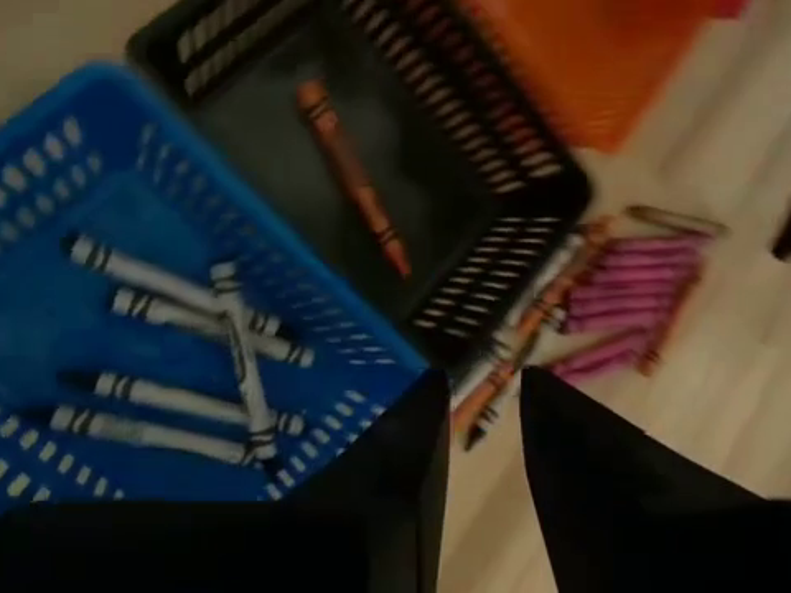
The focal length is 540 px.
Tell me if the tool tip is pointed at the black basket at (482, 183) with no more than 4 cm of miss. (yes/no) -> yes
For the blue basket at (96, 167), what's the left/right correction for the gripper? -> left: 12.9 cm
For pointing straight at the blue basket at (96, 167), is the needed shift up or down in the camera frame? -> up
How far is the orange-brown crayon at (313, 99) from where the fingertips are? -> around 16.4 cm
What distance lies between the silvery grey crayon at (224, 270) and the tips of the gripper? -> around 13.1 cm
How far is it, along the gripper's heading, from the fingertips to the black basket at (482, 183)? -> around 17.4 cm
